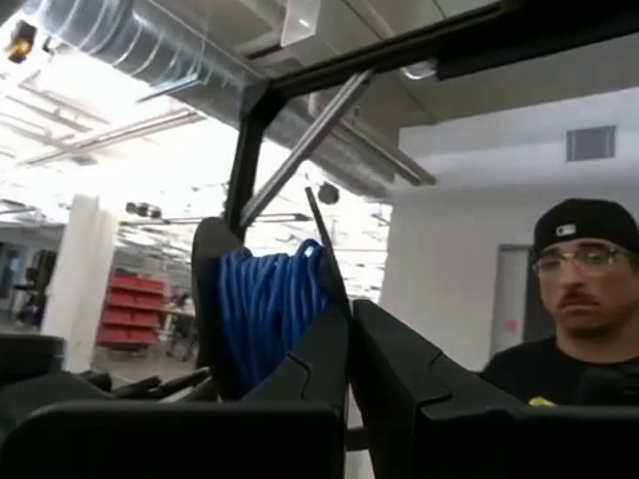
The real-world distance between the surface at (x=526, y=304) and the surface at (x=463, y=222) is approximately 813 mm.
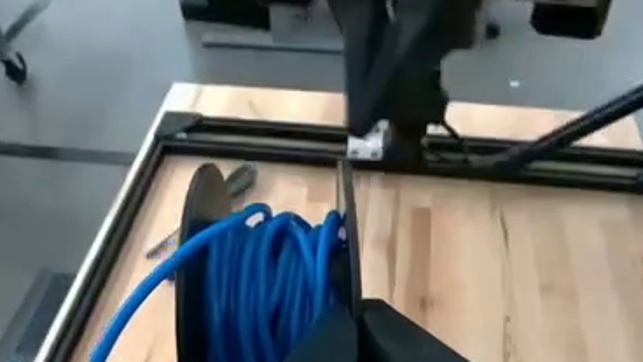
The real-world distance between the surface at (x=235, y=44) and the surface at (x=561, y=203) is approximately 2023 mm.
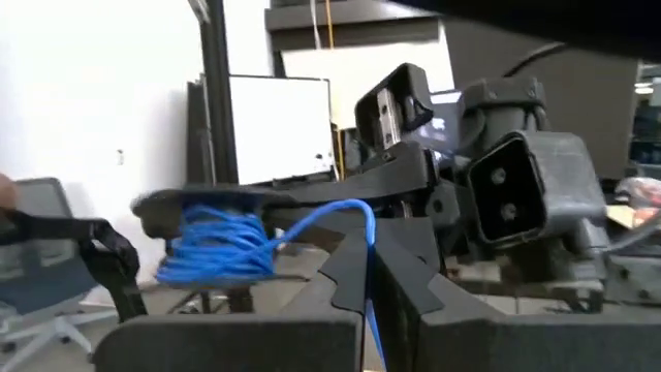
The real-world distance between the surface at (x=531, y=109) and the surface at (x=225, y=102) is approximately 504 mm.
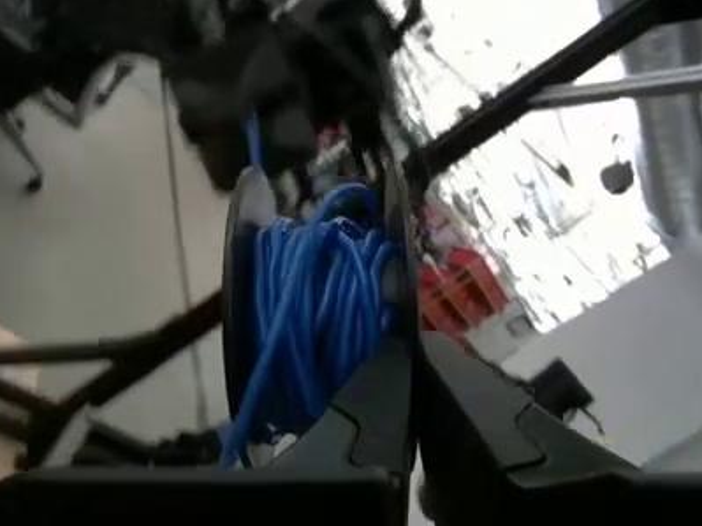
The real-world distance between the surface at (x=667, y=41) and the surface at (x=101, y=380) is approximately 3178 mm.
